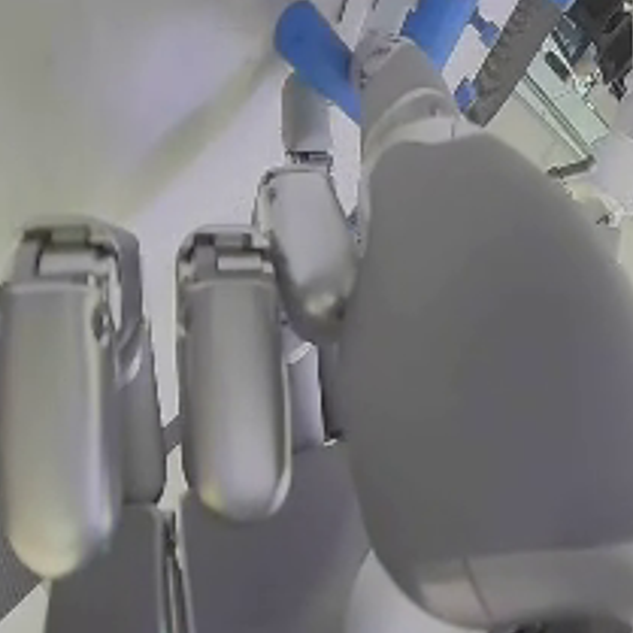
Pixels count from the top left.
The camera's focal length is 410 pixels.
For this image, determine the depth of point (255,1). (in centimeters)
9.9 cm
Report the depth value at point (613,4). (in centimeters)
121.7 cm
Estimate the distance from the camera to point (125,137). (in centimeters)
10.3 cm
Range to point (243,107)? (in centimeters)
13.1 cm
